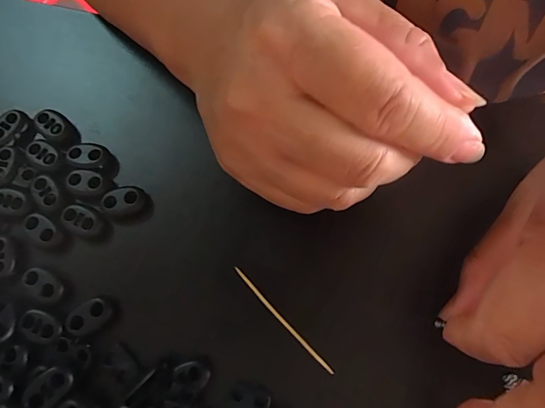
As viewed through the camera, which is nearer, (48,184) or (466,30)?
(466,30)

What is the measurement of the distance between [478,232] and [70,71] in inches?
27.09

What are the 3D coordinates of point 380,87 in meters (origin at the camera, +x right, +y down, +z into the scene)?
(0.030, -0.033, 0.108)

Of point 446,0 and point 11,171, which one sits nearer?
point 446,0

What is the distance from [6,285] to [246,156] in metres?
0.140

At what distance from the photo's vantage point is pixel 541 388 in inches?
4.58

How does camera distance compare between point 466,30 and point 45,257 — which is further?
point 45,257

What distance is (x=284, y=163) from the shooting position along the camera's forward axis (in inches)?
5.20

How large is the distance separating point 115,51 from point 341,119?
73.8 centimetres

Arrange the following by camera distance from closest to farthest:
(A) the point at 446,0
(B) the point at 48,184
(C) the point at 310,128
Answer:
(C) the point at 310,128 → (A) the point at 446,0 → (B) the point at 48,184

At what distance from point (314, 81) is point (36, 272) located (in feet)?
0.514

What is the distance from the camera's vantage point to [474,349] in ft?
0.461

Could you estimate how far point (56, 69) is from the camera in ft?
2.130

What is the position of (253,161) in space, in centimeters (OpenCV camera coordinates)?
(-0.6, -1.5, 13.7)

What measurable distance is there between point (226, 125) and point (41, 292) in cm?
12.2

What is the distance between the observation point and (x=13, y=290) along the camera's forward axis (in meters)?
0.189

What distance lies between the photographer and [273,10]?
112mm

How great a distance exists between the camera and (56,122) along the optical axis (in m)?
0.204

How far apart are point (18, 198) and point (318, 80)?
164 millimetres

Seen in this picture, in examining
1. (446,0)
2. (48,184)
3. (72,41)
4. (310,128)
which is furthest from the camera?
(72,41)

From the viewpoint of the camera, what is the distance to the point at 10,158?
201 millimetres

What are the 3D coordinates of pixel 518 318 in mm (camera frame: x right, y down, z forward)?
(78, 36, 123)

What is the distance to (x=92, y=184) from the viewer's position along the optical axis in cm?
19.5
